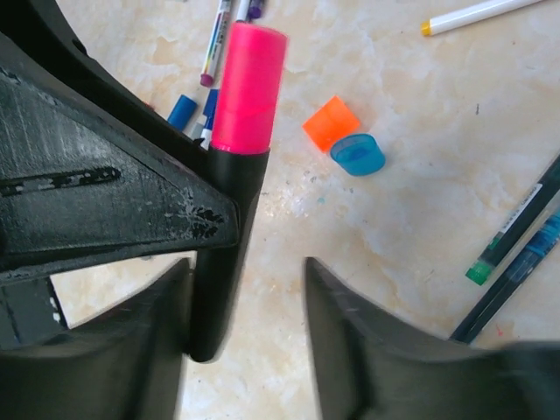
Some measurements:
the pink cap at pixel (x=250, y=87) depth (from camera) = 0.095 meters
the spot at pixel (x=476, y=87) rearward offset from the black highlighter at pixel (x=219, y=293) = 0.115 meters
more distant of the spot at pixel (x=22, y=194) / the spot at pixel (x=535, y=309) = the spot at pixel (x=535, y=309)
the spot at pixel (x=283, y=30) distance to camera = 0.298 meters
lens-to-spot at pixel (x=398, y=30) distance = 0.255 meters
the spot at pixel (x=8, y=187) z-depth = 0.095 meters
